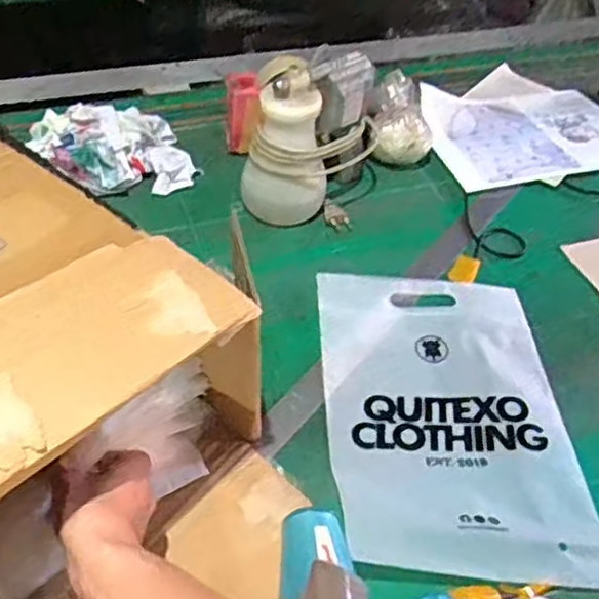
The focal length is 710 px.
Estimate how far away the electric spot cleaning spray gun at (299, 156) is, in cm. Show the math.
Edges: (295, 57), (295, 226)
True size ~ 21.2 cm
Apparent size = 226 - 57 = 169 px
Depth = focal length * true size / apparent size = 710 * 21.2 / 169 = 89.1 cm
